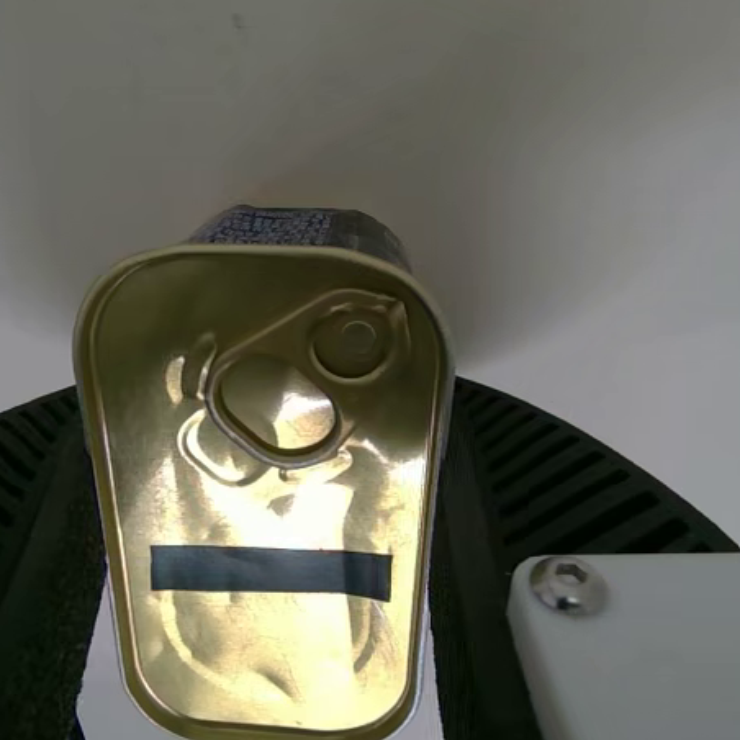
At full length, the dark bar at column 182, row 567 measures close to 0.04 m.
distance from the dark bar at column 182, row 567 to the tin at column 266, row 377 is roughly 0.04 m
The camera is separated from the tin at column 266, row 377 by 0.10 m.
